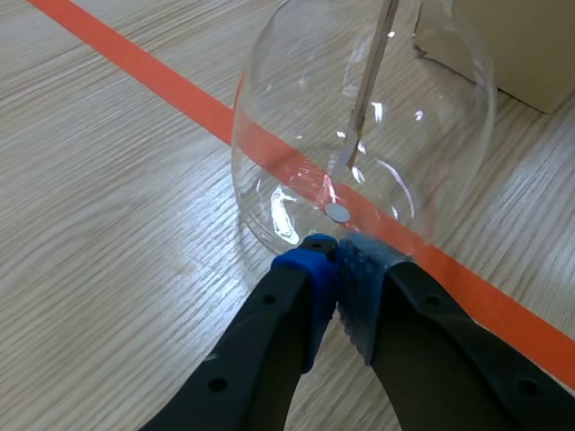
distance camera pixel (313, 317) 111 mm.
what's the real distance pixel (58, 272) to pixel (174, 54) 149 mm.
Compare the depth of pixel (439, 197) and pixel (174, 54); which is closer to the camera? Pixel (439, 197).
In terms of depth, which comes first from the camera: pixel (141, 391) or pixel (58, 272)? Pixel (141, 391).
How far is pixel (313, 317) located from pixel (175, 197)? 114 mm.
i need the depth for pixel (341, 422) 149 mm.
